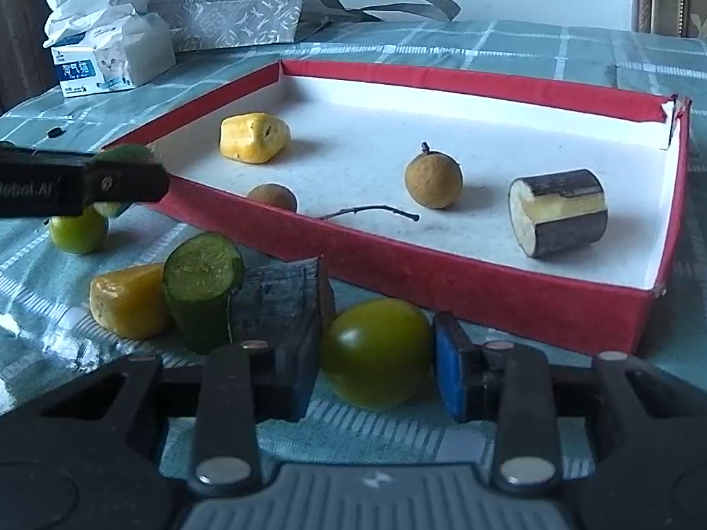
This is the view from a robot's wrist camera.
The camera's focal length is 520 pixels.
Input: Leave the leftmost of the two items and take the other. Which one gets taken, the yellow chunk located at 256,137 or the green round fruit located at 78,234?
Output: the yellow chunk
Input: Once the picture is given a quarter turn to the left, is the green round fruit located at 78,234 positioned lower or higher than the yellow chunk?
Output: lower
